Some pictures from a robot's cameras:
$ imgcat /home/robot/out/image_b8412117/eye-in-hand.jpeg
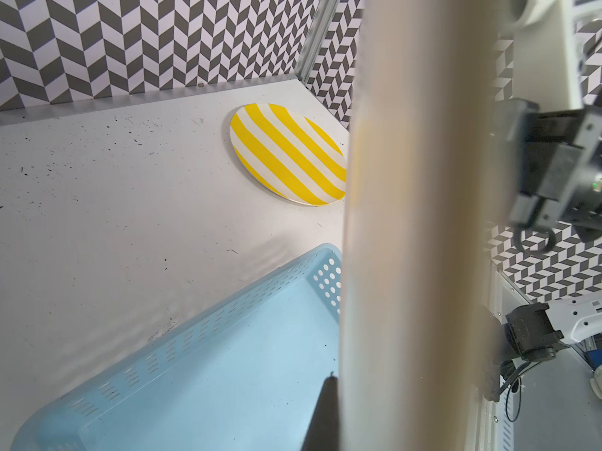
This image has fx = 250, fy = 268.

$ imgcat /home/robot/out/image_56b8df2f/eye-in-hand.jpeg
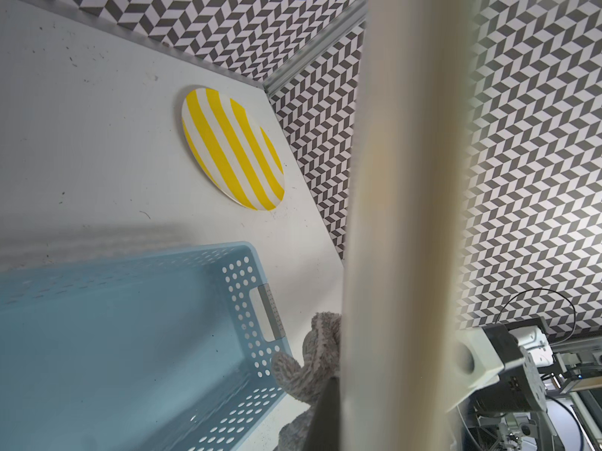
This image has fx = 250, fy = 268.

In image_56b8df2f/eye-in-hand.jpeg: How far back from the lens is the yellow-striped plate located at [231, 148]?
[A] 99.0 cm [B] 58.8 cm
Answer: B
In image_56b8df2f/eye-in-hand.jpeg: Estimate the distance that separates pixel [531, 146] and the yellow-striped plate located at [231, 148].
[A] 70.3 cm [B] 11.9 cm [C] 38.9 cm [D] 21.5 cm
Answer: A
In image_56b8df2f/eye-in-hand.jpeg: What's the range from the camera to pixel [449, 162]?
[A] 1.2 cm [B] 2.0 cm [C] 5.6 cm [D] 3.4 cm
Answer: C
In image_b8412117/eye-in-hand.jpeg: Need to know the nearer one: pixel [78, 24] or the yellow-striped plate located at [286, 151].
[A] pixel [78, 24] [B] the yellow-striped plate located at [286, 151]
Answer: A
